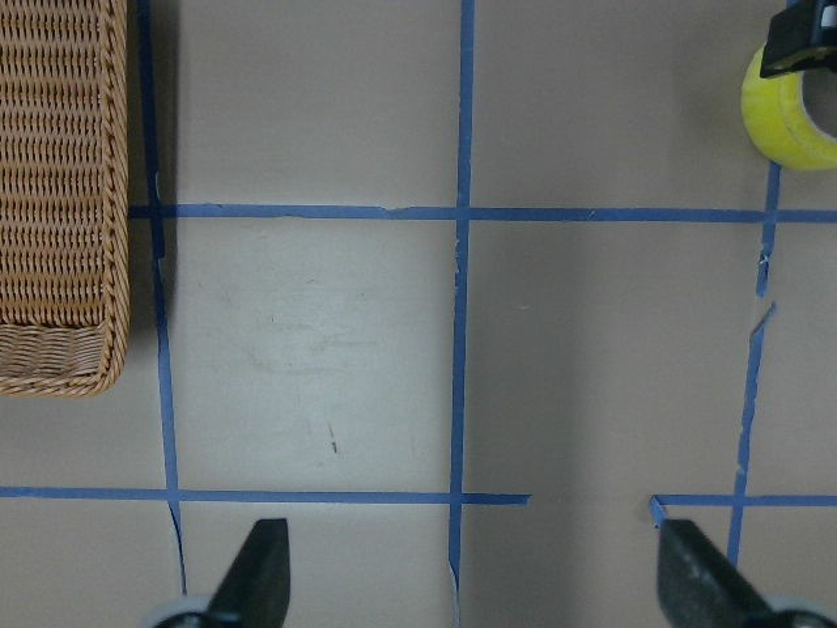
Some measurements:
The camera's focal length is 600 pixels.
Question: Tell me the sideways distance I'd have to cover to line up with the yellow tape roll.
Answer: right 24.2cm

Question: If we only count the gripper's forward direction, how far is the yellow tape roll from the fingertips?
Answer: approximately 28.2cm

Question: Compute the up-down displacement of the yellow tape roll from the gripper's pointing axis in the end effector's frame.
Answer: up 15.9cm

